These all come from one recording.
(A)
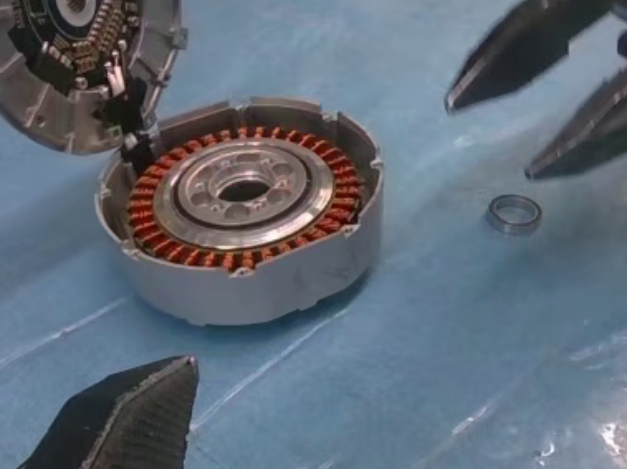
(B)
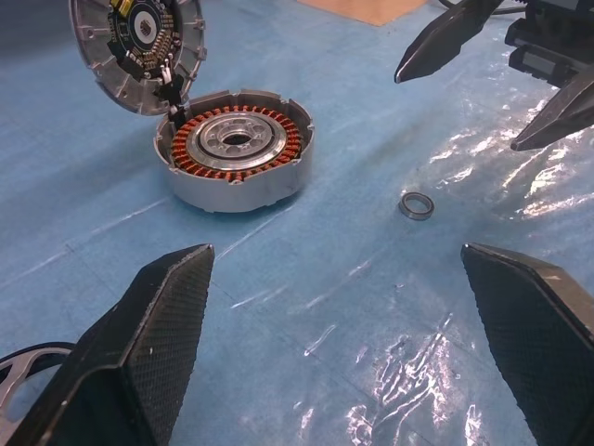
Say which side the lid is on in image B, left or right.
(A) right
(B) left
(B) left
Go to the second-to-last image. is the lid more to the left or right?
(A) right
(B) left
(B) left
